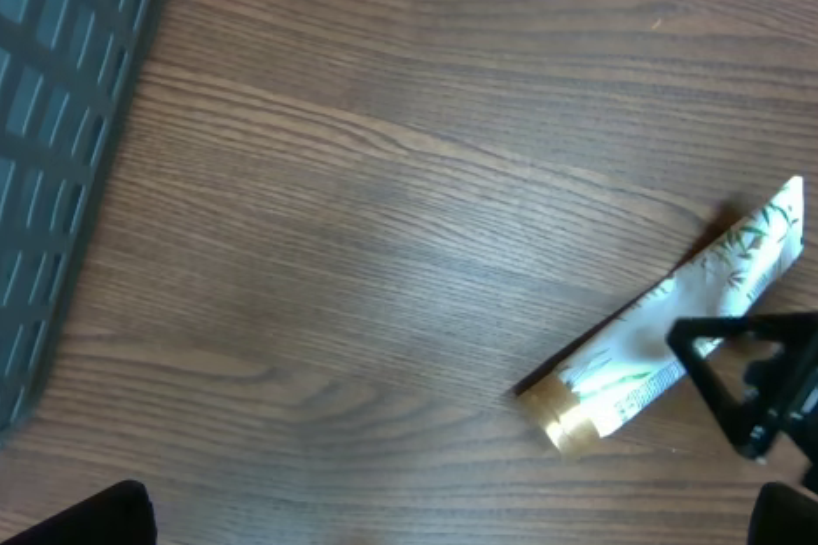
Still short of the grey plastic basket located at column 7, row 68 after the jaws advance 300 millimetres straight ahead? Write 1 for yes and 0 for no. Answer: 0
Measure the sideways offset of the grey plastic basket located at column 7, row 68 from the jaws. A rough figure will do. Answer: left 15 centimetres
